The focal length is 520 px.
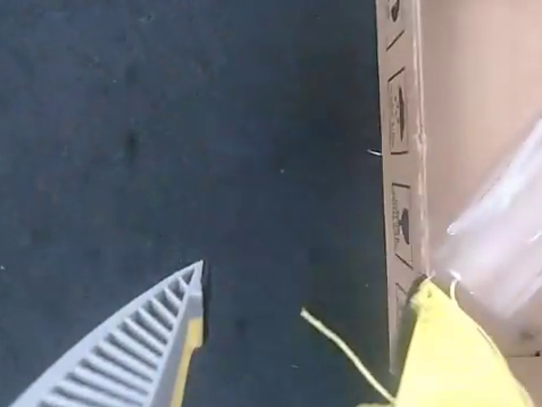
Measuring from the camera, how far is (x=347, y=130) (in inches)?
6.81

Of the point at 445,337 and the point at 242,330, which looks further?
the point at 242,330

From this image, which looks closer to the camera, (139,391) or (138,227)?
(139,391)

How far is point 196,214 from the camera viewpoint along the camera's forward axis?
177mm

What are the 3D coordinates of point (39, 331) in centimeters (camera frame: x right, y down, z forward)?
(-8.3, 4.6, 18.3)

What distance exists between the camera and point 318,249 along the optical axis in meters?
0.18

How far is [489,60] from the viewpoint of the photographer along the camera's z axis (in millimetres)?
169

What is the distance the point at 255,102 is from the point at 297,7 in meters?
0.03

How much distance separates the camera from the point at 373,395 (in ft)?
0.59

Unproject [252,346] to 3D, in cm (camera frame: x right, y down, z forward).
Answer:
(-0.6, 5.0, 18.1)

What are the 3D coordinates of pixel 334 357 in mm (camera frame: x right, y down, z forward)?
(22, 54, 181)

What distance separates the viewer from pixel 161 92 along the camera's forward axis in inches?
6.84

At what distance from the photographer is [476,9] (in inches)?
6.60

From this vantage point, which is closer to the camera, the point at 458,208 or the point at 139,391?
the point at 139,391

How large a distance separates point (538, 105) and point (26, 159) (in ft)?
0.56

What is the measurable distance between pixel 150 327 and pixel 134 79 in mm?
99

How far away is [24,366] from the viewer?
0.18 m

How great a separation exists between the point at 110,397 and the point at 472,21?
15.3cm

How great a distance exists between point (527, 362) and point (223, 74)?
14.0cm

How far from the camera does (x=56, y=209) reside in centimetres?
17.9

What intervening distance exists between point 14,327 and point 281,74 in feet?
0.42
